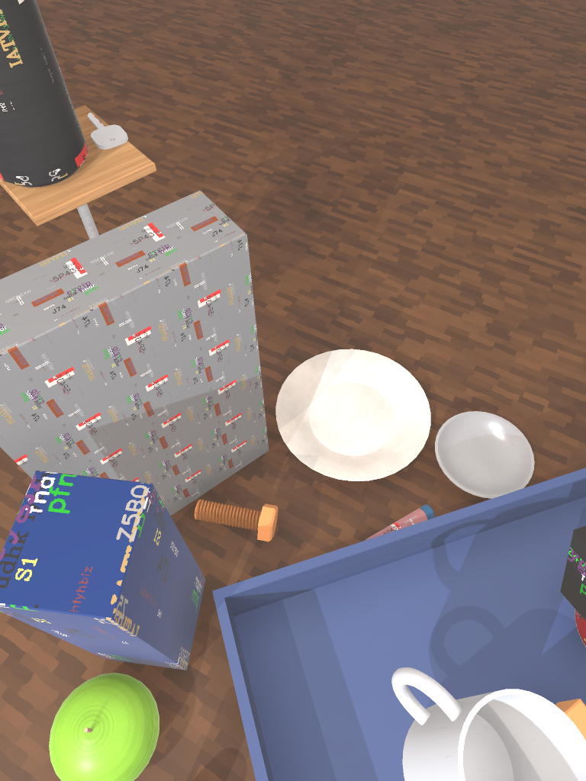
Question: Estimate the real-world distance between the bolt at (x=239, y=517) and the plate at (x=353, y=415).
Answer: It's about 0.170 m.

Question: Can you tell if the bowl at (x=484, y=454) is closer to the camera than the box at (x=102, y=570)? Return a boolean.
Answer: false

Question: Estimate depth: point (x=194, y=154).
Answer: Maybe 0.869 m.

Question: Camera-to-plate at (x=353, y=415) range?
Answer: The depth is 0.588 m.

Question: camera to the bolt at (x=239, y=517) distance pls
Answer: It's about 0.505 m away.

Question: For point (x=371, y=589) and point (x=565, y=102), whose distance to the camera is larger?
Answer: Point (x=565, y=102) is farther.

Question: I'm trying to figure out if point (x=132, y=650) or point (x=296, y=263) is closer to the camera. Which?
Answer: Should be point (x=132, y=650).

